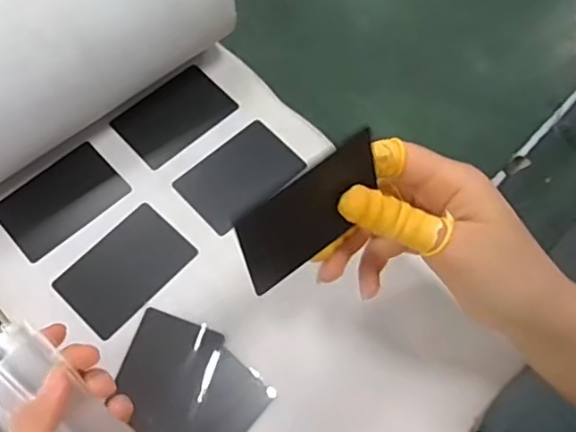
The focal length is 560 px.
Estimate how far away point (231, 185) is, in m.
0.395
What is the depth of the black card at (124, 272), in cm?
37.0
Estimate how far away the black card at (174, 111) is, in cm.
42.1
